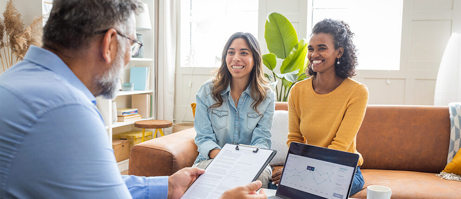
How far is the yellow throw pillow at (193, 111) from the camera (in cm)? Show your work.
Edges: (192, 102), (193, 118)
Physical size ≈ 11.5 cm
Size in the image = √((193 − 192)² + (118 − 102)²) = 16 px
Focal length ≈ 340 px
Depth = focal length × physical size / size in the image = 340 × 11.5 / 16 = 244.4 cm
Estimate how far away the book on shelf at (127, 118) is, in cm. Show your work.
Edges: (117, 119), (141, 116)
Physical size ≈ 26.0 cm
Size in the image = √((141 − 117)² + (119 − 116)²) = 24 px
Depth = focal length × physical size / size in the image = 340 × 26.0 / 24 = 368.3 cm
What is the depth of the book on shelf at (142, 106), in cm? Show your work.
Edges: (142, 93), (142, 118)
Physical size ≈ 27.6 cm
Size in the image = 118 − 93 = 25 px
Depth = focal length × physical size / size in the image = 340 × 27.6 / 25 = 375.4 cm
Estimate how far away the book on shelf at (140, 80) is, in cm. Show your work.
Edges: (139, 66), (139, 90)
Physical size ≈ 26.7 cm
Size in the image = 90 − 66 = 24 px
Depth = focal length × physical size / size in the image = 340 × 26.7 / 24 = 378.2 cm
